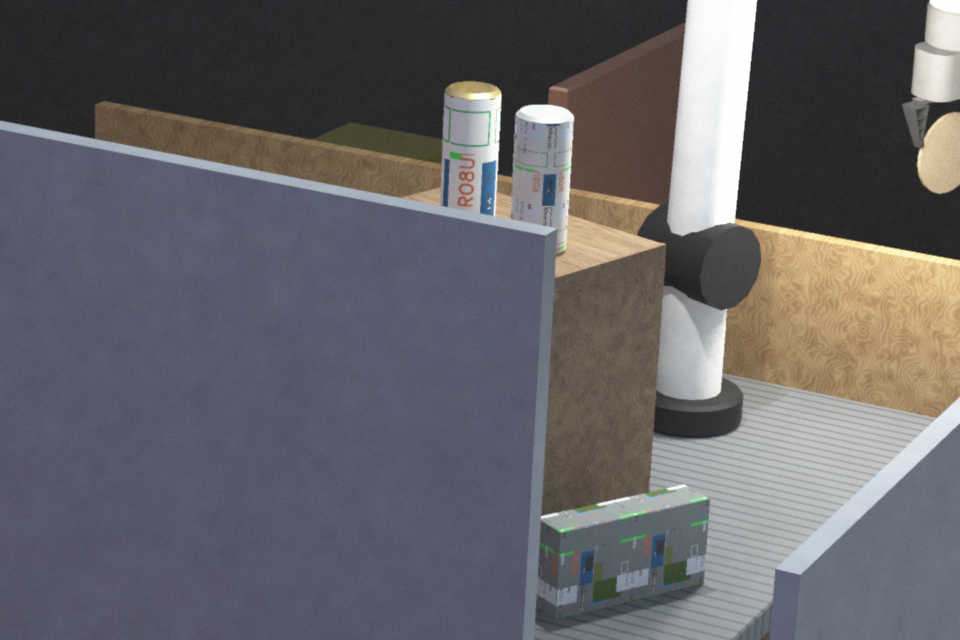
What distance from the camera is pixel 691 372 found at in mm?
3199

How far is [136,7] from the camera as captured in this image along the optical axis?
18.936 feet

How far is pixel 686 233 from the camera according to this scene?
3154 millimetres

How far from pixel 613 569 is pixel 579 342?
0.696 ft

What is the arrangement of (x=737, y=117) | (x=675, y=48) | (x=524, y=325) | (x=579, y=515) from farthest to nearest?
(x=675, y=48)
(x=737, y=117)
(x=579, y=515)
(x=524, y=325)

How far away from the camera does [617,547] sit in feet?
9.083

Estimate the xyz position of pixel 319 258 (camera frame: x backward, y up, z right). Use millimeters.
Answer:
(-2252, 45, -119)

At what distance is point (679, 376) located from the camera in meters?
3.203

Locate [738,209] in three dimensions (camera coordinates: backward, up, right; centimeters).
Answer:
(-565.6, 20.5, 48.0)

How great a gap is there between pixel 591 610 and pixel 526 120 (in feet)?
1.479

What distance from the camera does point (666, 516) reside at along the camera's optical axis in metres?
2.791

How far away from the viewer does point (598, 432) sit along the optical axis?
2.870 m

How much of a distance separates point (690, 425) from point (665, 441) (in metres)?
0.031

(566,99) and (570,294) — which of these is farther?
(566,99)

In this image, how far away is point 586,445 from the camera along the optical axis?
2.861m

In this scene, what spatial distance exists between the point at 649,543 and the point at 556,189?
13.22 inches

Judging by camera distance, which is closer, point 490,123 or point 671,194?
point 490,123
